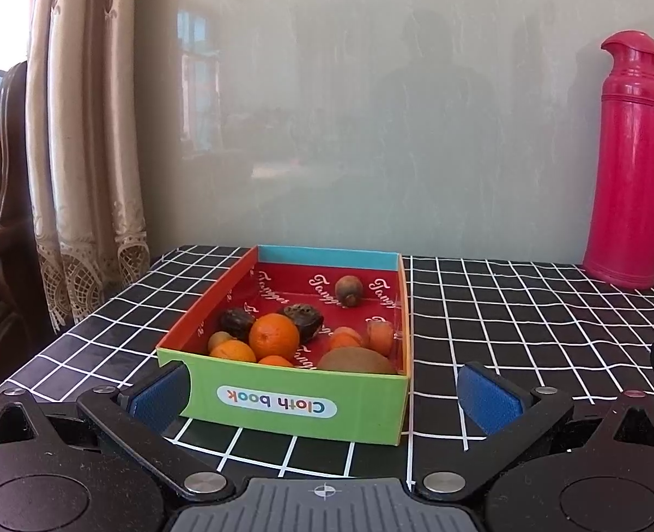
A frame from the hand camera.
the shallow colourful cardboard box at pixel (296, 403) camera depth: 10 inches
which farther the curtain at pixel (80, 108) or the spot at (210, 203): The spot at (210, 203)
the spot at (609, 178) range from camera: 19 inches
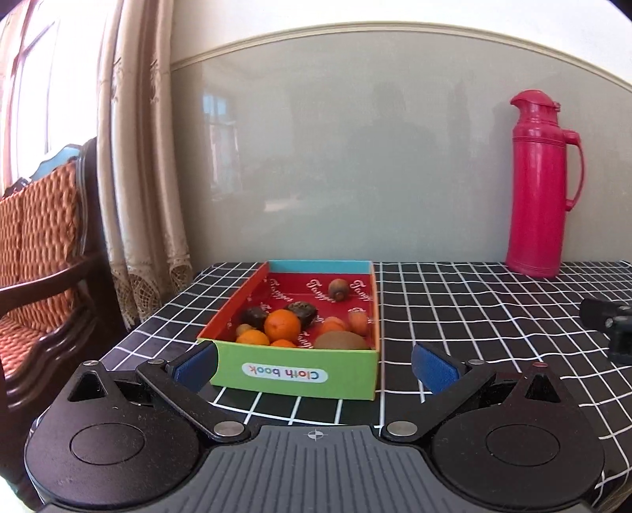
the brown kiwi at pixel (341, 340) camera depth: 11 inches
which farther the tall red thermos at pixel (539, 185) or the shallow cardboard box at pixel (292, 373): The tall red thermos
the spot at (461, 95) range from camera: 20 inches
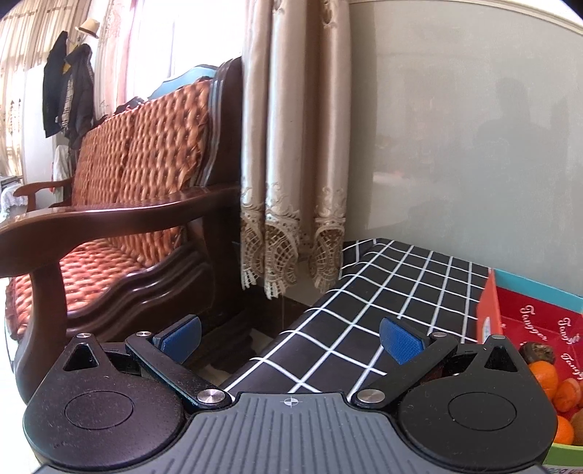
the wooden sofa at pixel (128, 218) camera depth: 15 inches
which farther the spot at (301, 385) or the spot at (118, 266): The spot at (118, 266)
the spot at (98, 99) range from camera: 48 inches
